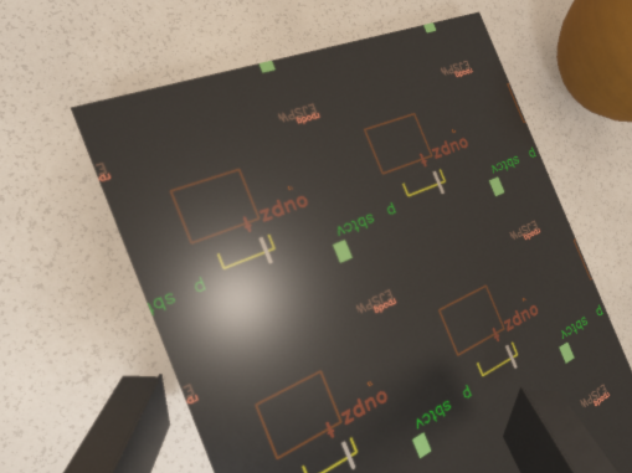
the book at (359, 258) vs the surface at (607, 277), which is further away The surface at (607, 277), it's more distant.
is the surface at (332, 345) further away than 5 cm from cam yes
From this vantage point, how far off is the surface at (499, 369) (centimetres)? Roughly 13 cm from the viewpoint.
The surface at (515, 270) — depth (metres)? About 0.13 m from the camera.
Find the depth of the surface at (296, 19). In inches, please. Its depth is about 6 in.
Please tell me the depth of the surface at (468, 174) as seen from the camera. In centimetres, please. It's about 13 cm away.
